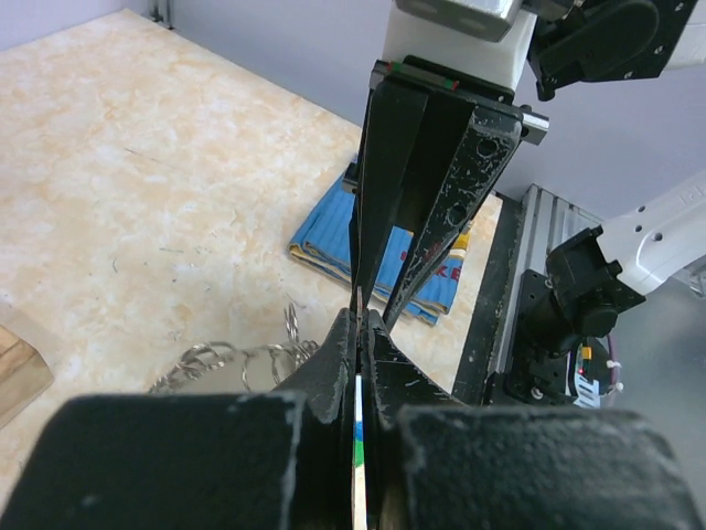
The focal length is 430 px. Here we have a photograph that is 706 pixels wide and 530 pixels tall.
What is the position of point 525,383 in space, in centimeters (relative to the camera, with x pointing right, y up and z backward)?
(18.2, -12.8, -46.6)

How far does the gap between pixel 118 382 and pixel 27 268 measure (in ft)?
0.484

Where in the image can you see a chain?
(237, 356)

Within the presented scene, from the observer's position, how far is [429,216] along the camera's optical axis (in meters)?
0.191

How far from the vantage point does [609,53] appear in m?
0.196

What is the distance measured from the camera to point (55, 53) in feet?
1.942

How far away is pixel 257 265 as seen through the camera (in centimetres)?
47.5

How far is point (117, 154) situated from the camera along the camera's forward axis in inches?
20.20

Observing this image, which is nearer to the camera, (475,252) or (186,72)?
(475,252)

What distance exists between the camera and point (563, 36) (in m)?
0.194

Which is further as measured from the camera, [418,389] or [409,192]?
[409,192]

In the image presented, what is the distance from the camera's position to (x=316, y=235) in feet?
1.591

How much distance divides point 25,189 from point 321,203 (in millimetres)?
317

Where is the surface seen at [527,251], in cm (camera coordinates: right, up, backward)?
(24.7, 2.1, -62.7)

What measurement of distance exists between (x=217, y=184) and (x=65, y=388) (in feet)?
0.913

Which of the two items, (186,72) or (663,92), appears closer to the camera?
(663,92)

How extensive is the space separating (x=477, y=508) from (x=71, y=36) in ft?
2.668

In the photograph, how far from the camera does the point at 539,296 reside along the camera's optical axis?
1.829 feet
